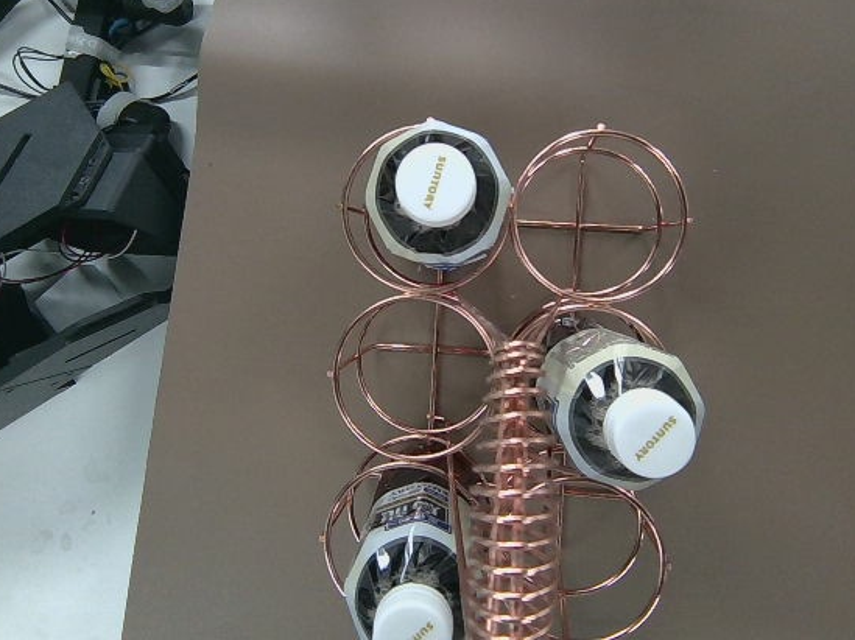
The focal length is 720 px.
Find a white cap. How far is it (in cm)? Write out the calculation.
Location: (650, 433)
Endpoints: (617, 400), (683, 466)
Apparent size = √((683 - 617)² + (466 - 400)²) = 93 px
Physical size ≈ 3.5 cm
Distance = focal length × physical size / apparent size = 720 × 3.5 / 93 = 27.1 cm
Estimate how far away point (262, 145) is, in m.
0.494
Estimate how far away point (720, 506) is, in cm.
47.0
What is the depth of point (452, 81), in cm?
48.1
